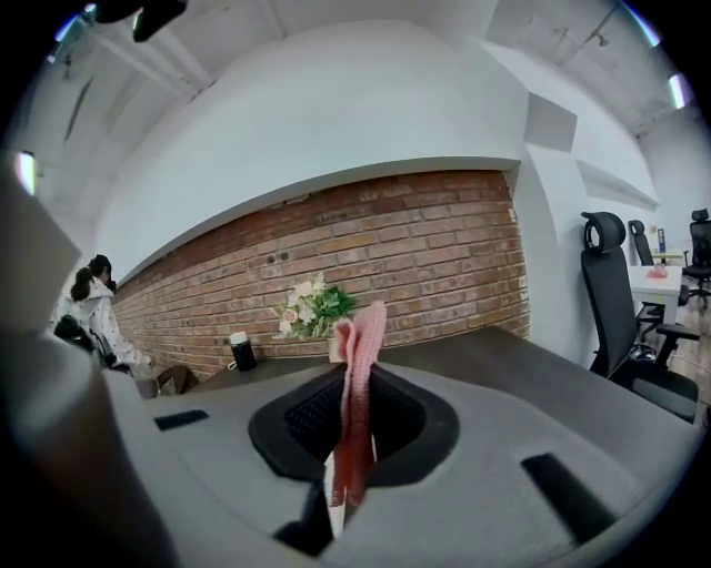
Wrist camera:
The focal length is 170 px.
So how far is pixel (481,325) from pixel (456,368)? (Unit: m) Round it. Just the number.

0.33

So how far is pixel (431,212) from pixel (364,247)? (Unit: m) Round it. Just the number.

0.31

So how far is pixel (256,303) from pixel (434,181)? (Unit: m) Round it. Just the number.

0.96

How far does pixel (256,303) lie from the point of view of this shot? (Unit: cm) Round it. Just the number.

70

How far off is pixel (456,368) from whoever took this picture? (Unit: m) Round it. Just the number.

0.40

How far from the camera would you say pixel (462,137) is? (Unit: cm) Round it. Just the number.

46

